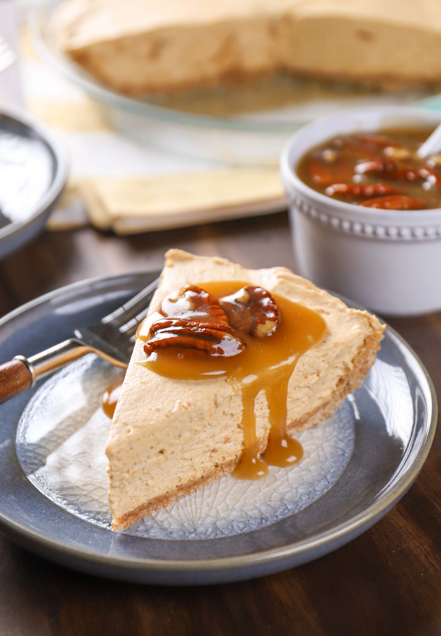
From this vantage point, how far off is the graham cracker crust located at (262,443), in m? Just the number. 0.323
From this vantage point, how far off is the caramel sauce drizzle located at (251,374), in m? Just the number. 0.300
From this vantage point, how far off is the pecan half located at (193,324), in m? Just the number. 0.304
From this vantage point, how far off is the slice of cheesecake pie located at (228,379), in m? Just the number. 0.299
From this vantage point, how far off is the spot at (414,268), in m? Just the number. 0.375
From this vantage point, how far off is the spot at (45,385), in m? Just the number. 0.341
